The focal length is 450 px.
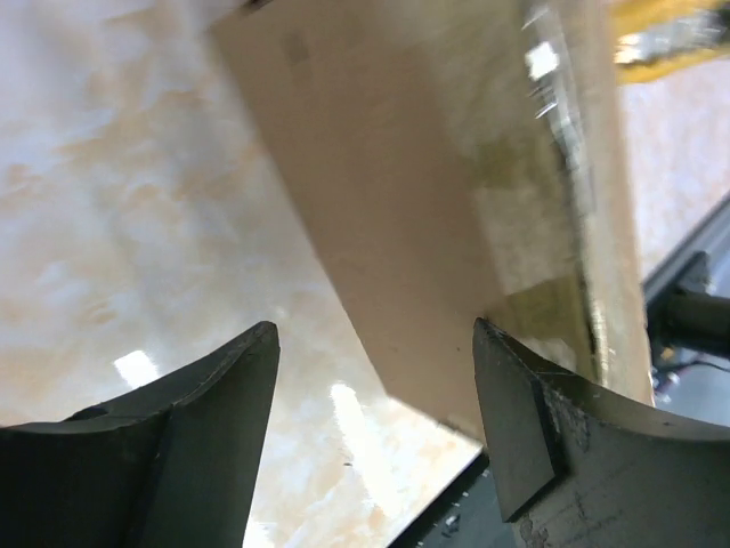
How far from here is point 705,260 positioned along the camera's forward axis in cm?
52.3

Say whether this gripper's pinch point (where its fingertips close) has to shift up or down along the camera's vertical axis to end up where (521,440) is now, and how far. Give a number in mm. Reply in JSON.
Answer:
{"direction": "down", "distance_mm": 17}

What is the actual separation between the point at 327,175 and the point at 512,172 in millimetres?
81

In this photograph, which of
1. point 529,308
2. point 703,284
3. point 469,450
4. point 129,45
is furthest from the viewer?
point 703,284

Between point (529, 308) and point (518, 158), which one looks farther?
point (529, 308)

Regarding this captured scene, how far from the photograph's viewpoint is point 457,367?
174 mm

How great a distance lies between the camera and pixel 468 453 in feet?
1.041

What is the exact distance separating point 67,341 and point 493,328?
14.6cm

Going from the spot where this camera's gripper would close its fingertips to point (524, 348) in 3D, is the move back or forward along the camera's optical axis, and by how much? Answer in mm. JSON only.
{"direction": "back", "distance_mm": 35}

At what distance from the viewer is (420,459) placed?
0.286m

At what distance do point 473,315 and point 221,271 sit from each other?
104 millimetres

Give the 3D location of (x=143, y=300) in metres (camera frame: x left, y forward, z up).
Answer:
(0.087, 0.169, -0.010)

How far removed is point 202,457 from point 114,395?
0.106m

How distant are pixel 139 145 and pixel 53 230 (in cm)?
4.1

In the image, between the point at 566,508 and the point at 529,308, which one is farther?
the point at 529,308

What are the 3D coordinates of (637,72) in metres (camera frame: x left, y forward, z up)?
(-0.072, 0.119, 0.055)

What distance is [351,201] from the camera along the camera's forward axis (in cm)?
16.8

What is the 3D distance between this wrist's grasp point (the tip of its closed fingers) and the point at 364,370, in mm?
100

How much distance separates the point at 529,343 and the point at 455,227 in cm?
4.1

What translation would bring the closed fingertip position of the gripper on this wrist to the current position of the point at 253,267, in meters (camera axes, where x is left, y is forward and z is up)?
(0.052, 0.045, 0.022)

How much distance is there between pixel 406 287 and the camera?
17.4 cm

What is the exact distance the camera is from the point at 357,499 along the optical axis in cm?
25.7

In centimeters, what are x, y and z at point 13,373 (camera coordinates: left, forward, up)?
(12.1, 14.8, -3.3)

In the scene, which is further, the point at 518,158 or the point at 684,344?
the point at 684,344

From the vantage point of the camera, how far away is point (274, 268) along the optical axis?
200 millimetres

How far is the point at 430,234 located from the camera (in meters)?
0.145

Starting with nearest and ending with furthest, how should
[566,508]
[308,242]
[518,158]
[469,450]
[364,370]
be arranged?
[566,508] < [518,158] < [308,242] < [364,370] < [469,450]
